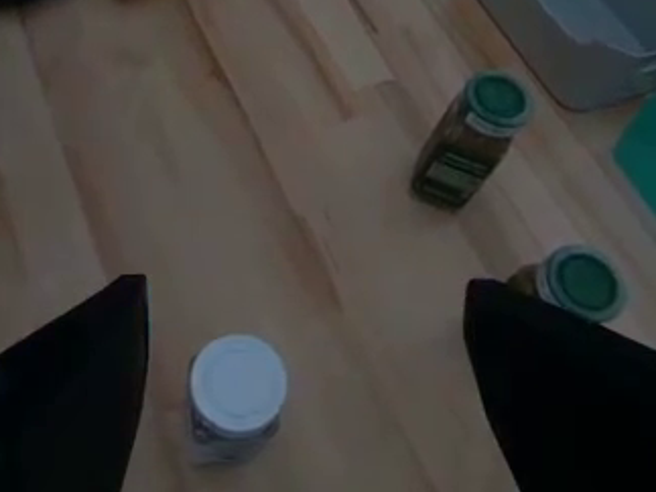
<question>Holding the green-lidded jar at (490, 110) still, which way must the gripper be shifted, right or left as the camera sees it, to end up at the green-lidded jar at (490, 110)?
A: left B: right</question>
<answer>B: right</answer>
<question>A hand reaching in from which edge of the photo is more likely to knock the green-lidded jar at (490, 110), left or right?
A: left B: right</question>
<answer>B: right</answer>
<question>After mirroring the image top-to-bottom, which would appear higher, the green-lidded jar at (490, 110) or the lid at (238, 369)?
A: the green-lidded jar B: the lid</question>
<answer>B: the lid</answer>
